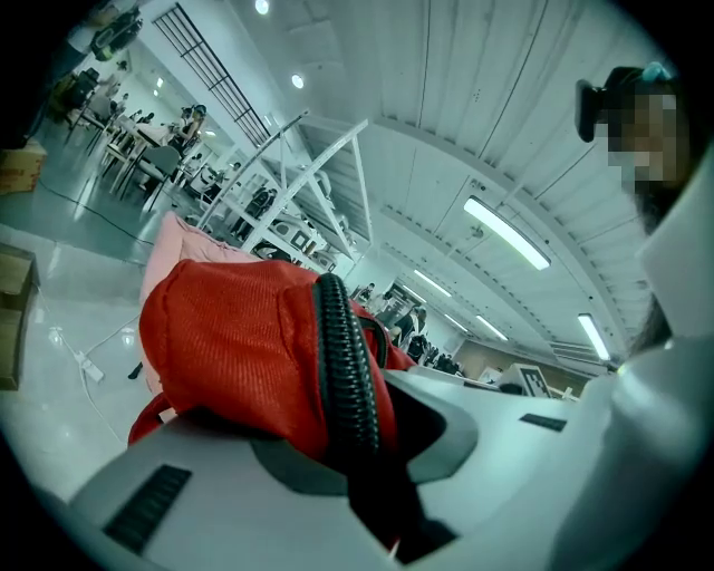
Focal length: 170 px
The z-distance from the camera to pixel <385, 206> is 3360 millimeters.
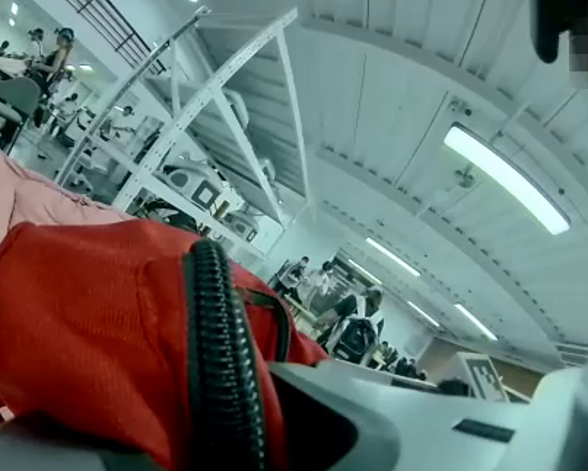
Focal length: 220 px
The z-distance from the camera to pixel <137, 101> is 4135 millimeters.
